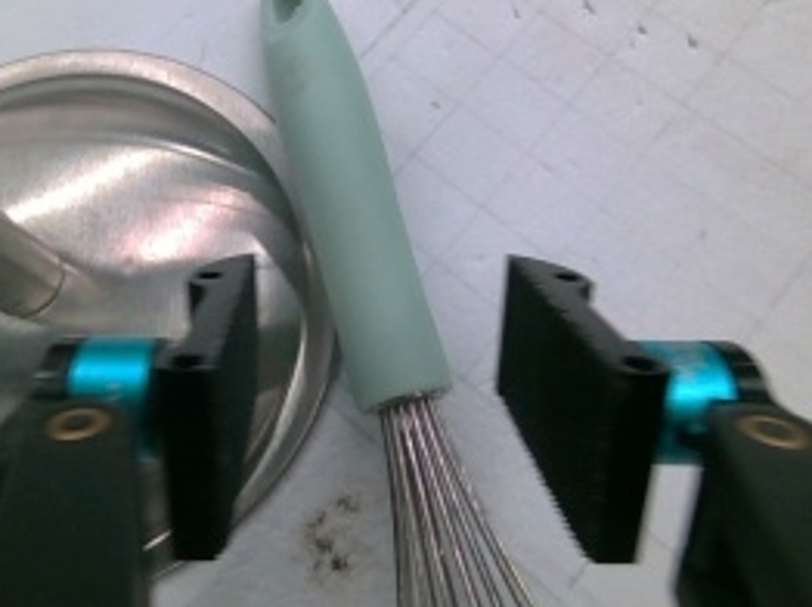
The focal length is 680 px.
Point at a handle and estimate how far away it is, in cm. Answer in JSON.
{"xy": [392, 345], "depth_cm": 15.1}
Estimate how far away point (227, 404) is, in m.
0.082
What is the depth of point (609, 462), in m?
0.076
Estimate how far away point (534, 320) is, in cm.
9.5
